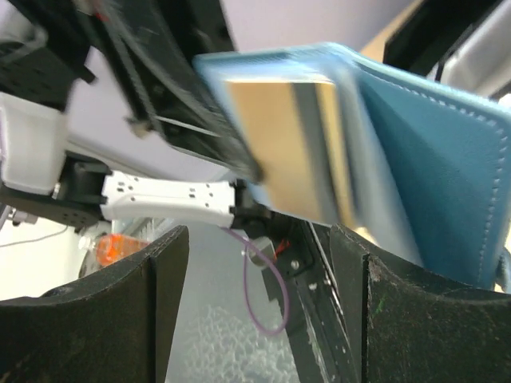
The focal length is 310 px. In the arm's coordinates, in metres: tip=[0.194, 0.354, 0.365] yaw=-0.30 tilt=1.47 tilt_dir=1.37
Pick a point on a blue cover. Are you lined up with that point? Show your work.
Blue cover: pixel (442, 135)
Spot straight below the gripper: (460, 318)
Error right in the picture ≈ 0.085 m (as if seen from straight overhead; perspective puts the point's pixel left of the landing spot)
Error up in the picture ≈ 0.007 m
Picture right, in the arm's axes = (cos(yaw), sin(yaw)) = (cos(-0.30), sin(-0.30)) = (0.955, -0.296)
Picture up, in the arm's axes = (-sin(yaw), cos(yaw)) = (0.296, 0.955)
Move = error right · picture right + error up · picture up = 0.085 · (0.955, -0.296) + 0.007 · (0.296, 0.955) = (0.083, -0.018) m
Goal = tip + move = (0.194, 0.354) + (0.083, -0.018) = (0.277, 0.336) m
Length of the move = √(0.083² + (-0.018)²) = 0.085 m
Lined up (within 0.02 m)? 0.085 ≥ 0.02, so no
